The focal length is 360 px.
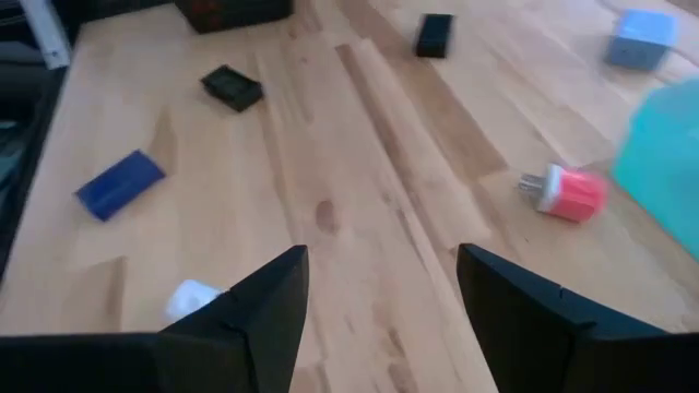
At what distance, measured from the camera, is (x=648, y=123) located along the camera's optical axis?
0.22 meters

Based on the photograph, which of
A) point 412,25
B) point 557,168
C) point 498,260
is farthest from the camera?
point 412,25

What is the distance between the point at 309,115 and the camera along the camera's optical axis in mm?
345

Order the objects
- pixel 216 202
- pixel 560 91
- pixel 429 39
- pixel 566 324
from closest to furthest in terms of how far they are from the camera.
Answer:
pixel 566 324 < pixel 216 202 < pixel 560 91 < pixel 429 39

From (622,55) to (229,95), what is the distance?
0.38m

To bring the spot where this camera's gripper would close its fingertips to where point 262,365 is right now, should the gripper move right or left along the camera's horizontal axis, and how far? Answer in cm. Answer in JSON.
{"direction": "left", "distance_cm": 2.8}

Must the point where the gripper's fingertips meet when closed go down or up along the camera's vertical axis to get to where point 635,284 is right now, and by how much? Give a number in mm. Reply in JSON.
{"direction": "down", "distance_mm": 38}

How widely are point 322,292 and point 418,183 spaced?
0.373ft

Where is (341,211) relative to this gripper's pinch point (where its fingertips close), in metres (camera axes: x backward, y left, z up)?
(-0.168, 0.023, 0.007)

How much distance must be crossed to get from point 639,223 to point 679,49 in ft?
0.76

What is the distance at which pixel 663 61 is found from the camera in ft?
1.12

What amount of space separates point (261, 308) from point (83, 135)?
40.2cm

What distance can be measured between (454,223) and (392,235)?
0.154 feet

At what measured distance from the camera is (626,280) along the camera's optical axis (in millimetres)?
225

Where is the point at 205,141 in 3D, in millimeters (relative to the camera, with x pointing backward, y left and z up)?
(-337, 144, 53)

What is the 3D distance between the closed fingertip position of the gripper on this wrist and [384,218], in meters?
0.16

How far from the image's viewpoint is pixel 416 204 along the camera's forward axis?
274 mm

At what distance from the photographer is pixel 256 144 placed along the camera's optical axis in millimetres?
328

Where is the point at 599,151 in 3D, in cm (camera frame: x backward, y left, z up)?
(-28.7, -19.8, 3.7)

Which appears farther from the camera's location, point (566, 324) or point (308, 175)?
point (308, 175)

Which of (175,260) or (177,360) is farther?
(175,260)

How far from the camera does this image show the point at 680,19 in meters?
0.38

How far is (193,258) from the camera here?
0.26 metres

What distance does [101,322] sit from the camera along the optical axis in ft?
0.79

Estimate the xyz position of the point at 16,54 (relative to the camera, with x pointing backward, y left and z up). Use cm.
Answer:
(-63.6, 61.8, 25.8)

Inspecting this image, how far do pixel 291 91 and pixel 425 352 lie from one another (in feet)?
0.92

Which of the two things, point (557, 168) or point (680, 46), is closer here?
point (557, 168)
